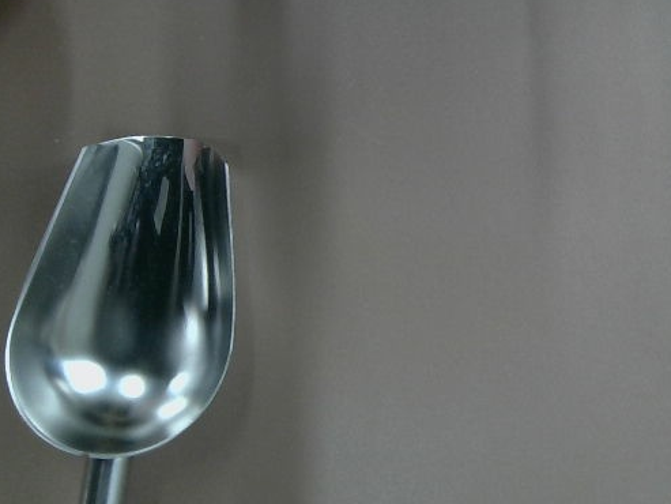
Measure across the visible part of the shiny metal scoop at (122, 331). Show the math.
Physical size ≈ 14.7 cm
Edges: (76, 454), (195, 144)
Size in the image = √((195 − 76)² + (454 − 144)²) = 332 px
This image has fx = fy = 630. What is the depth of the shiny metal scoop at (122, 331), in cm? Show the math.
Distance from the camera = focal length × physical size ÷ size in the image = 630 × 14.7 ÷ 332 = 27.9 cm
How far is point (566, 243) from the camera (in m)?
0.33
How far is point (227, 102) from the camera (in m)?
0.32
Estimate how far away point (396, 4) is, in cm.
32.9
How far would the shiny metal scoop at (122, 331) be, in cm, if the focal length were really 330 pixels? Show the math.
Distance from the camera = focal length × physical size ÷ size in the image = 330 × 14.7 ÷ 332 = 14.6 cm
